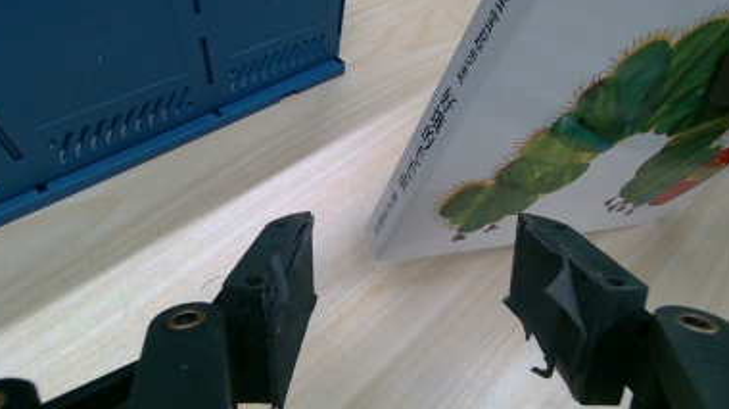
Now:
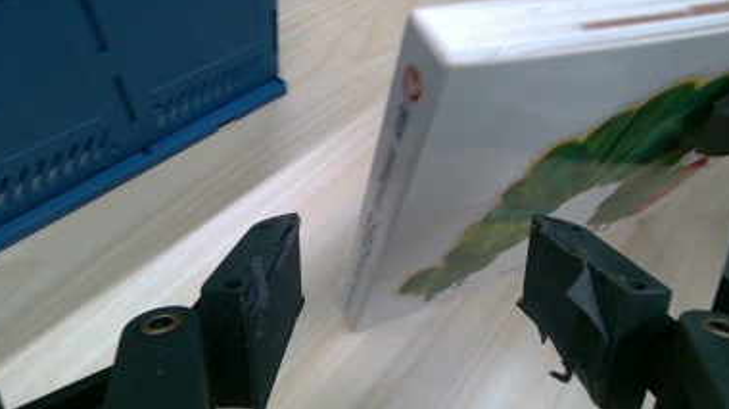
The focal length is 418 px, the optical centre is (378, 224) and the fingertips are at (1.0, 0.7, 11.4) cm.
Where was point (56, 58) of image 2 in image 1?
[159, 15]
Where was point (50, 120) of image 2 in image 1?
[145, 71]
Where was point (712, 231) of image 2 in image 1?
out of view
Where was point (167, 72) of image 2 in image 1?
[245, 39]
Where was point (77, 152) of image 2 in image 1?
[161, 105]
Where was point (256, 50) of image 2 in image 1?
[322, 29]
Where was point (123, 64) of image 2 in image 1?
[210, 27]
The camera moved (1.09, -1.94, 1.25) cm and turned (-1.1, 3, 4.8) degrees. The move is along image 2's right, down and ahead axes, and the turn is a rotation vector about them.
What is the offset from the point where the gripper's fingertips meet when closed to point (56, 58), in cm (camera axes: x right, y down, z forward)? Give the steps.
Same point in image 1: (159, 15)
Lens distortion: small
Without the rotation = (159, 15) rotated by (1.1, -3, -4.8) degrees = (110, 19)
Shift in x = 110 - 56 = 54 px
Pixels from centre = 110 - 378 = -268 px
Depth = (focal length · move right - pixels from centre · move ahead) / shift = (418 · 1.09 - (-268) · 1.25) / 54 = (455.62 - (-335)) / 54 = 790.62 / 54 = 14.6 cm
Right of the camera ≈ -11.4 cm
Down from the camera ≈ -5.9 cm
From the fingertips = (right, down, depth) - fingertips = (-11.4, -5.9, 14.6) - (1.0, 0.7, 11.4) = (-12.4, -6.6, 3.2) cm
Would the fingertips close on that exact spot? no
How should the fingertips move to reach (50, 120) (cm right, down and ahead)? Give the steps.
Same point in image 1: (145, 71)
Lens distortion: small
Without the rotation = (145, 71) rotated by (1.1, -3, -4.8) degrees = (101, 79)
Shift in x = 101 - 50 = 51 px
Pixels from centre = 101 - 378 = -277 px
Depth = (focal length · move right - pixels from centre · move ahead) / shift = (418 · 1.09 - (-277) · 1.25) / 51 = (455.62 - (-346.25)) / 51 = 801.87 / 51 = 15.7 cm
Right of the camera ≈ -12.5 cm
Down from the camera ≈ -4.0 cm
From the fingertips = (right, down, depth) - fingertips = (-12.5, -4.0, 15.7) - (1.0, 0.7, 11.4) = (-13.5, -4.7, 4.3) cm
Would the fingertips close on that exact spot? no
